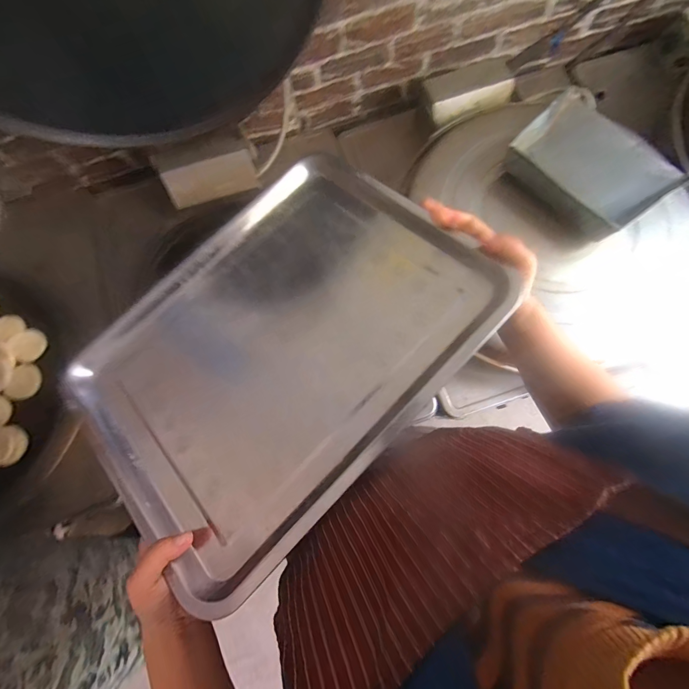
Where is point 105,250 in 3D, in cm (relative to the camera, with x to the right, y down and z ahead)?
(-56.1, -22.0, 74.5)

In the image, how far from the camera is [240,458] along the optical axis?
0.330 m

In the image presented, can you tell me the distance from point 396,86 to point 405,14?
0.158 metres

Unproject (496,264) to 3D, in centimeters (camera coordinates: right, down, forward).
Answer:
(15.2, -7.9, 31.6)

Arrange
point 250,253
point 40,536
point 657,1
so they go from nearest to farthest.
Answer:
point 250,253
point 40,536
point 657,1

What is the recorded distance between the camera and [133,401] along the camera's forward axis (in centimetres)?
35.9

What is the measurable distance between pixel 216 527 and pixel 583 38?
4.265 feet

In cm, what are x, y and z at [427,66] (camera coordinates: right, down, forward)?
(20.0, -67.3, 76.7)

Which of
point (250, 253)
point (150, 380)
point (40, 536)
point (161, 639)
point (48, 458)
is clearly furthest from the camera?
point (48, 458)

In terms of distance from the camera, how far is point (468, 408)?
2.147ft

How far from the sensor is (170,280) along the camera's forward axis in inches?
15.92

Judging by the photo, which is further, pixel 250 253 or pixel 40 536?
pixel 40 536

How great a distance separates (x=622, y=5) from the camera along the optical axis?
0.738 metres

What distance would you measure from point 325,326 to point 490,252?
0.186 m

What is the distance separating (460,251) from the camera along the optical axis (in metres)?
0.338

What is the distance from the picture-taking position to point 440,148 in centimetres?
69.4

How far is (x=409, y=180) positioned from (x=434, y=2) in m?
0.363

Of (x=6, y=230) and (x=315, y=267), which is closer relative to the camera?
(x=315, y=267)

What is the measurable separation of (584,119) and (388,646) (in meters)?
0.917

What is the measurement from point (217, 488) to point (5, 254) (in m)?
0.848

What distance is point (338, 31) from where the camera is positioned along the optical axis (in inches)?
26.10

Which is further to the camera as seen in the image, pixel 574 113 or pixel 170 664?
pixel 574 113

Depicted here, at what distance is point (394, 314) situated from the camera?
34.4 centimetres
